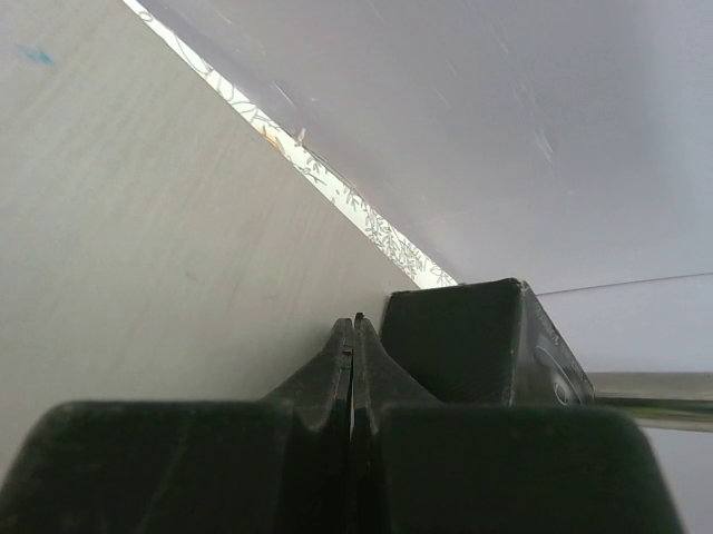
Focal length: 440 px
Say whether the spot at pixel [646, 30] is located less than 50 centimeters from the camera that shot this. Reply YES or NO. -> YES
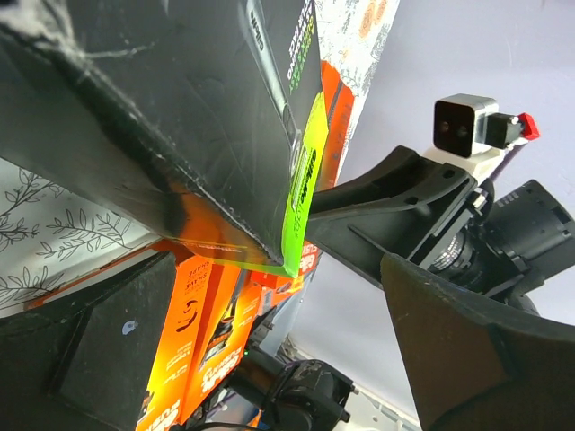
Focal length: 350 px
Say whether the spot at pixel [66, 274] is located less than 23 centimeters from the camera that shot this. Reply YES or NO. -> YES
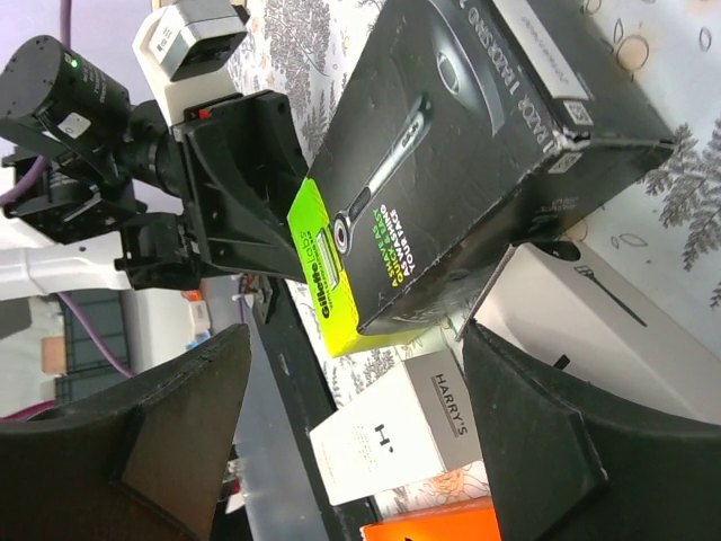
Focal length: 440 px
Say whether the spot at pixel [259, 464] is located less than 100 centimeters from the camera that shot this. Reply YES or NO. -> YES
